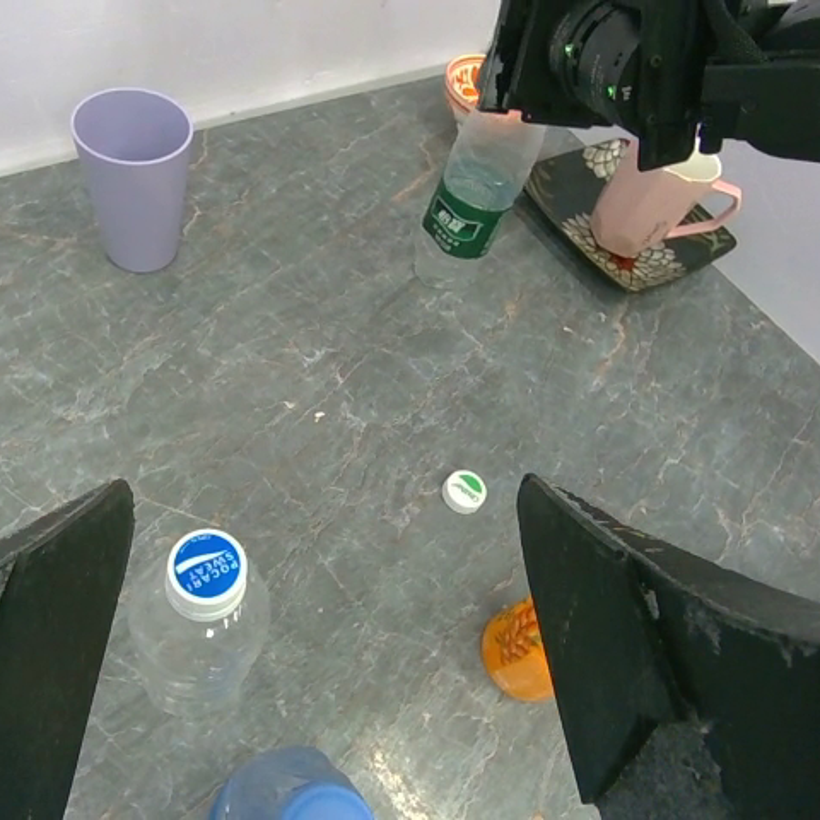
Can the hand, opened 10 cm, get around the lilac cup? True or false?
true
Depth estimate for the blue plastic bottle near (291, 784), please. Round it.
22 cm
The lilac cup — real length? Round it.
14 cm
